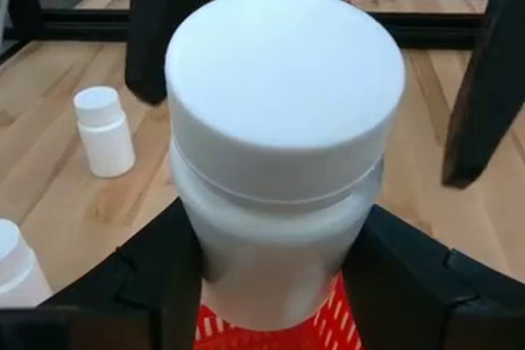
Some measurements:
Suppose the picture is shown in a mirror. Does the bottle @ (104, 129) then appear on the left?
(1) yes (2) no
Answer: 2
Looking at this photo, which side of the bottle @ (104, 129) holds the cap @ (287, 70), right or left?
(1) left (2) right
Answer: 2
If I tell someone to run a cable straight from the camera to one object, which needs more cable, the bottle @ (104, 129) or the cap @ (287, 70)?
(1) the bottle (2) the cap
Answer: 1
